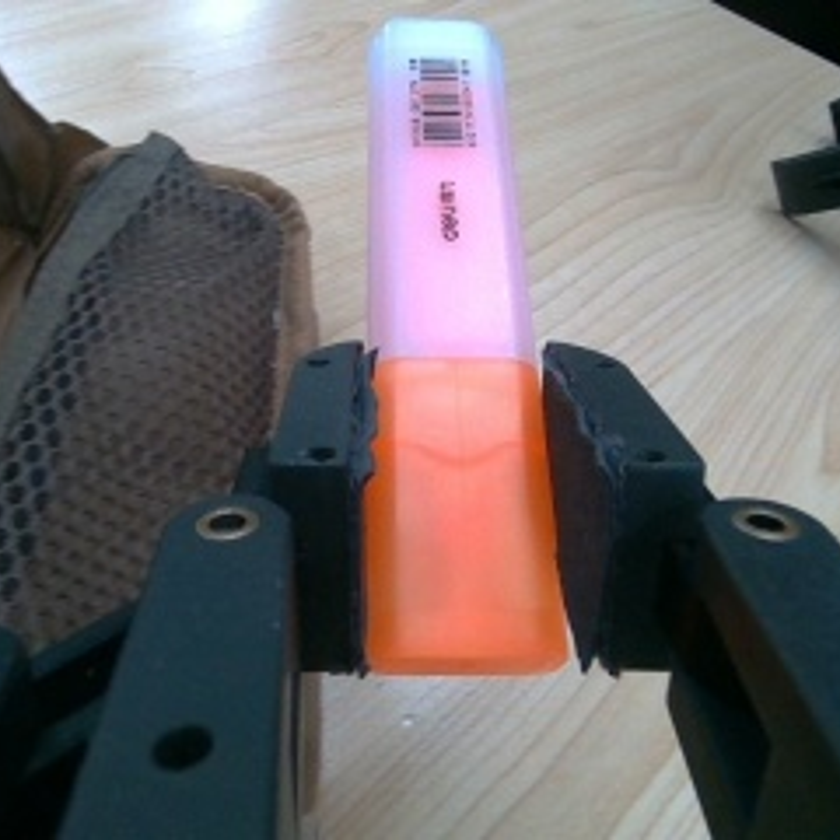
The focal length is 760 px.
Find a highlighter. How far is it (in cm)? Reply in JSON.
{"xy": [463, 617], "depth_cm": 8.0}
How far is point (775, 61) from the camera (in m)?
0.421
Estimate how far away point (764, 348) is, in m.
0.263
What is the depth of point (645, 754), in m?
0.169
